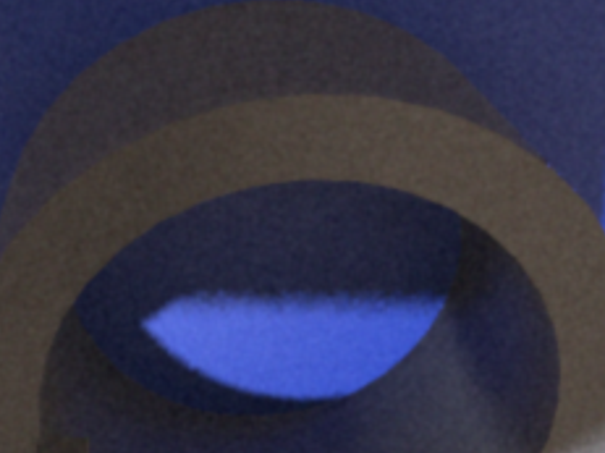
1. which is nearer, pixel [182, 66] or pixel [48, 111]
Pixel [182, 66].
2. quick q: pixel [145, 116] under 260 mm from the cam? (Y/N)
Y.
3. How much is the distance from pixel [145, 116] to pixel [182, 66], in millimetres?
15 mm.
